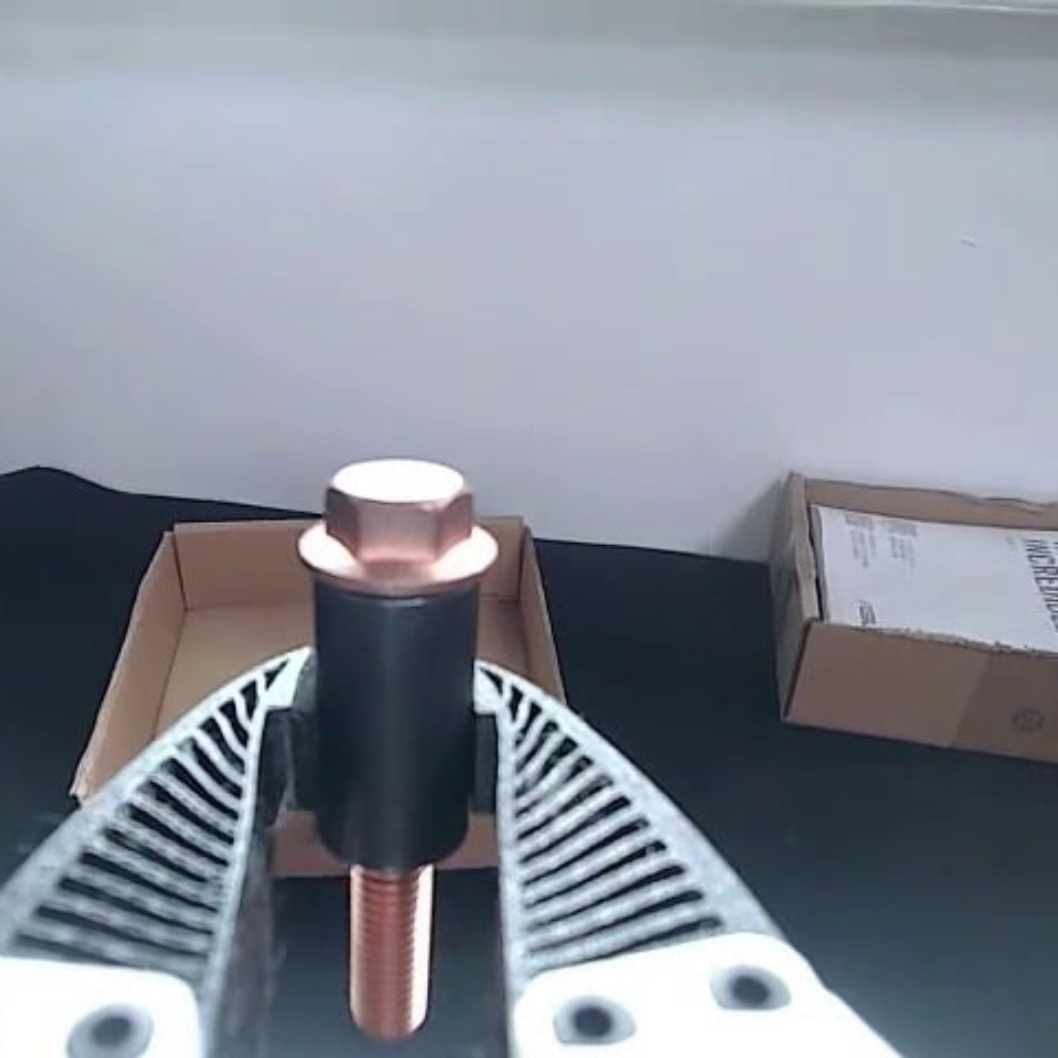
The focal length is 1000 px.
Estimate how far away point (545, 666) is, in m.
0.399
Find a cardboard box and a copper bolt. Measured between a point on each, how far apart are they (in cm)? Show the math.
Cardboard box: pixel (223, 594), depth ≈ 46.5 cm
Copper bolt: pixel (391, 902), depth ≈ 13.2 cm
Difference across the image ≈ 8.9 cm
Depth difference = 46.5 − 13.2 = 33.3 cm
Straight-line distance = √(difference across the image² + depth difference²) = √(8.9² + 33.3²) = 34.5 cm
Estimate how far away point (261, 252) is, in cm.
46.7
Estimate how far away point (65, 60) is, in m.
0.444
